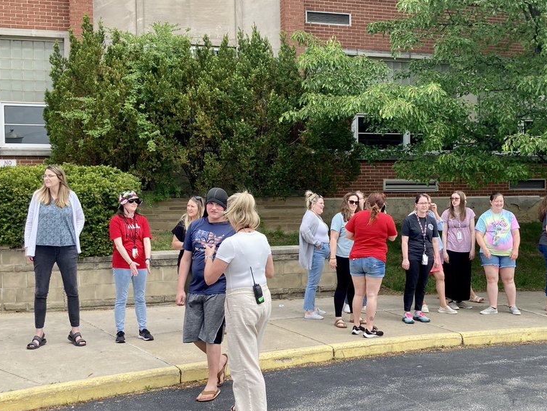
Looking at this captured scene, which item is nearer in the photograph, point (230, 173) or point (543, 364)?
point (543, 364)

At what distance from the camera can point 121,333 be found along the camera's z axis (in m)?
8.42

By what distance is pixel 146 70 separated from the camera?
13378mm

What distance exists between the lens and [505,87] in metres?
12.3

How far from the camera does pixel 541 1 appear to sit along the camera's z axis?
35.7 feet

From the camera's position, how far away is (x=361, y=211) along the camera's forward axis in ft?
30.3

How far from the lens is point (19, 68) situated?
1457 cm

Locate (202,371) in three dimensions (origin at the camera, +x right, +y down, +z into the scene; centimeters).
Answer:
(-72, 168, 723)

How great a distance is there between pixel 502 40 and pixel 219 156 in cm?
596

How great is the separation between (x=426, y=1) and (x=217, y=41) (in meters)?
5.08

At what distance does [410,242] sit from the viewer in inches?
380

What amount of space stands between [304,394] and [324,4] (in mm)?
11381

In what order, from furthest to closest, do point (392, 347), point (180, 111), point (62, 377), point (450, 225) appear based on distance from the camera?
1. point (180, 111)
2. point (450, 225)
3. point (392, 347)
4. point (62, 377)

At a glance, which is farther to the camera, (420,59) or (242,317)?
(420,59)

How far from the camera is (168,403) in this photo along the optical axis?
256 inches

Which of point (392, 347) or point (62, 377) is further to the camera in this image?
point (392, 347)

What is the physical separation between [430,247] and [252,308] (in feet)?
15.3

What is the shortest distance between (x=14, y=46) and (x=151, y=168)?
4.08 metres

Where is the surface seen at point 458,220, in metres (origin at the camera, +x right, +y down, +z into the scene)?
(2.82, 0.23, 10.76)

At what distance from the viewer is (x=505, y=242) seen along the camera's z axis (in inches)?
404

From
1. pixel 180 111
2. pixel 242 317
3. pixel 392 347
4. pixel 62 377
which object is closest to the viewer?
pixel 242 317

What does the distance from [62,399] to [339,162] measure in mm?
8921

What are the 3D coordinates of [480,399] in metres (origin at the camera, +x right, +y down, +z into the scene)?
(1.90, 1.77, 6.43)
